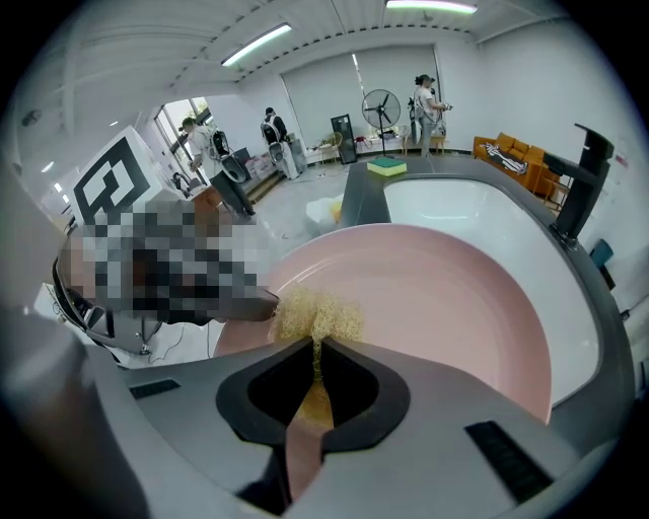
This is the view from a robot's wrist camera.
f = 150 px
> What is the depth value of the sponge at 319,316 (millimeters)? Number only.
110
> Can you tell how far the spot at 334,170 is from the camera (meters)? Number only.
2.831
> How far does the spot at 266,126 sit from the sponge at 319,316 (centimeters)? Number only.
357.1
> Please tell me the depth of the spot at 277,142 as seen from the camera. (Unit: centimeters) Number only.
250.8
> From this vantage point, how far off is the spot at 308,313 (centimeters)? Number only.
11.4
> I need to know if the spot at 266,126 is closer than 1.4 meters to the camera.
No.
